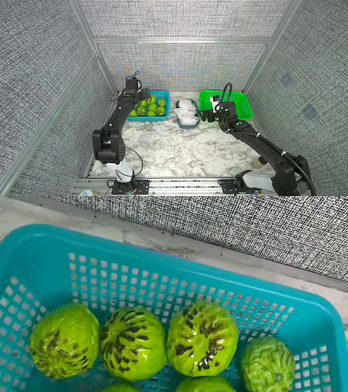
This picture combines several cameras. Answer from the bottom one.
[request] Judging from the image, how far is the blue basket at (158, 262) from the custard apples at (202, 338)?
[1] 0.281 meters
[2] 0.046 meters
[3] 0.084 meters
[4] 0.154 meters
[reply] 3
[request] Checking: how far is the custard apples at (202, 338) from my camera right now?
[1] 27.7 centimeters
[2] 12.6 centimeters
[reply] 1
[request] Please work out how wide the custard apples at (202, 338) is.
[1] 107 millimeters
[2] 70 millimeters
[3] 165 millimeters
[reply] 2
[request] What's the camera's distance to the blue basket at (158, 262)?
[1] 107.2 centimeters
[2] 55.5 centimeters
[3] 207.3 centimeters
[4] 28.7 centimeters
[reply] 4
